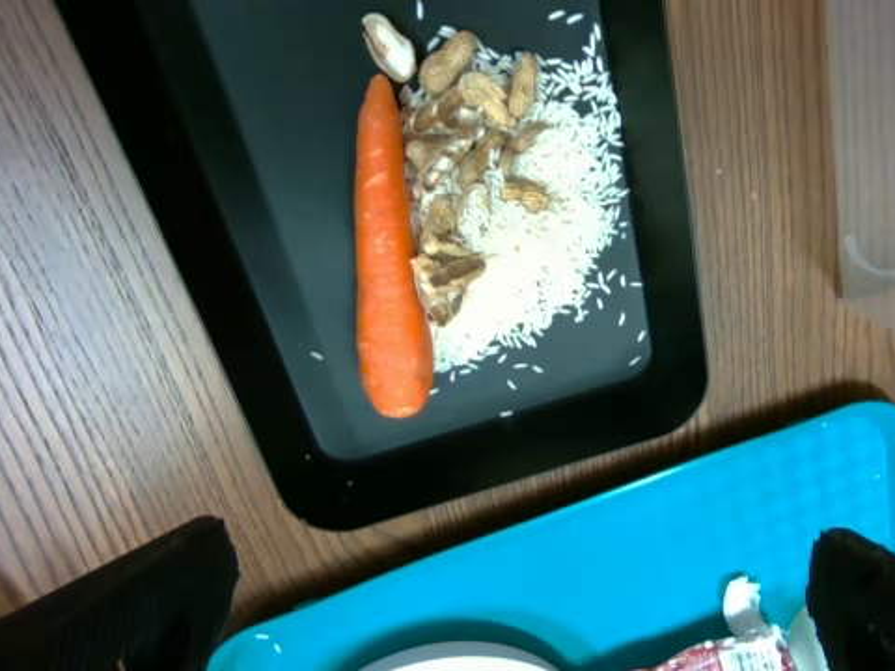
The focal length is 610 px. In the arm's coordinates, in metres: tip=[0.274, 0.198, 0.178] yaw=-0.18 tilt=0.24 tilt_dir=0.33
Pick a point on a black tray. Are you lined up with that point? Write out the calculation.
Black tray: at (230, 77)
Going straight down, the gripper lands at: (437, 291)
Gap right in the image ~ -0.073 m
Gap up in the image ~ 0.080 m
Image right, in the arm's axes = (cos(yaw), sin(yaw)) = (cos(-0.18), sin(-0.18)) = (0.984, -0.179)
Image up, in the arm's axes = (-sin(yaw), cos(yaw)) = (0.179, 0.984)
Move = gap right * image right + gap up * image up = -0.073 * (0.984, -0.179) + 0.080 * (0.179, 0.984) = (-0.058, 0.092) m
New position = tip + move = (0.274, 0.198) + (-0.058, 0.092) = (0.216, 0.290) m
Length of the move = sqrt((-0.058)**2 + 0.092**2) = 0.109 m
Lined up (within 0.02 m)? 0.109 >= 0.02, so no
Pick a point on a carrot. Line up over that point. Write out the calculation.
Carrot: at (392, 319)
Going straight down, the gripper lands at: (437, 291)
Gap right in the image ~ -0.018 m
Gap up in the image ~ -0.010 m
Image right, in the arm's axes = (cos(yaw), sin(yaw)) = (cos(-0.18), sin(-0.18)) = (0.984, -0.179)
Image up, in the arm's axes = (-sin(yaw), cos(yaw)) = (0.179, 0.984)
Move = gap right * image right + gap up * image up = -0.018 * (0.984, -0.179) + (-0.010) * (0.179, 0.984) = (-0.020, -0.007) m
New position = tip + move = (0.274, 0.198) + (-0.020, -0.007) = (0.254, 0.191) m
Length of the move = sqrt((-0.020)**2 + (-0.007)**2) = 0.021 m
Lined up already (within 0.02 m)? 0.021 >= 0.02, so no
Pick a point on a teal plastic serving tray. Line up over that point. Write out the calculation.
Teal plastic serving tray: at (586, 588)
Going straight down, the gripper lands at: (437, 291)
Gap right in the image ~ 0.079 m
Gap up in the image ~ -0.186 m
Image right, in the arm's axes = (cos(yaw), sin(yaw)) = (cos(-0.18), sin(-0.18)) = (0.984, -0.179)
Image up, in the arm's axes = (-sin(yaw), cos(yaw)) = (0.179, 0.984)
Move = gap right * image right + gap up * image up = 0.079 * (0.984, -0.179) + (-0.186) * (0.179, 0.984) = (0.044, -0.197) m
New position = tip + move = (0.274, 0.198) + (0.044, -0.197) = (0.318, 0.001) m
Length of the move = sqrt(0.044**2 + (-0.197)**2) = 0.202 m
Lined up already (within 0.02 m)? 0.202 >= 0.02, so no
